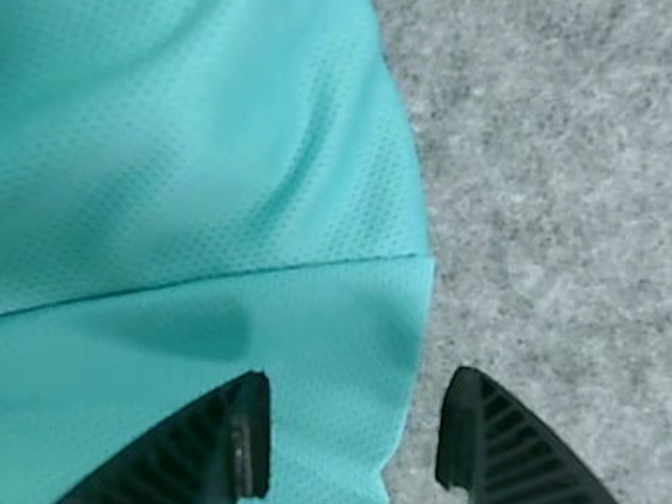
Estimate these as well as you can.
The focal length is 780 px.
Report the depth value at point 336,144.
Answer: It's 12.9 centimetres away.
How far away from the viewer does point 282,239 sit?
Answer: That's 13.0 centimetres.
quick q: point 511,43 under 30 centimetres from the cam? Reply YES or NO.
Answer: YES
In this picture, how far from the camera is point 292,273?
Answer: The depth is 13.4 centimetres.
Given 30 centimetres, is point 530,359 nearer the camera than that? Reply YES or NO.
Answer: YES
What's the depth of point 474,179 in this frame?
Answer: Its depth is about 14.1 centimetres.
